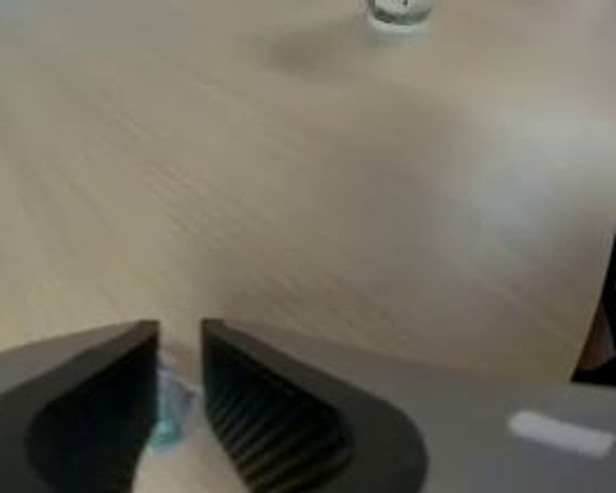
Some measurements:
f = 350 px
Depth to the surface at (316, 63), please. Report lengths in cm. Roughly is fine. 25 cm
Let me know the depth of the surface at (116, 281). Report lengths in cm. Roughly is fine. 16 cm
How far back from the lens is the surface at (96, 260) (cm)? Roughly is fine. 16 cm
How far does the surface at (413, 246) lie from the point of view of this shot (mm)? 180 mm
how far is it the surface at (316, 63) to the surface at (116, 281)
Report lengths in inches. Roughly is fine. 8 in
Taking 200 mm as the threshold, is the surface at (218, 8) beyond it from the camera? Yep
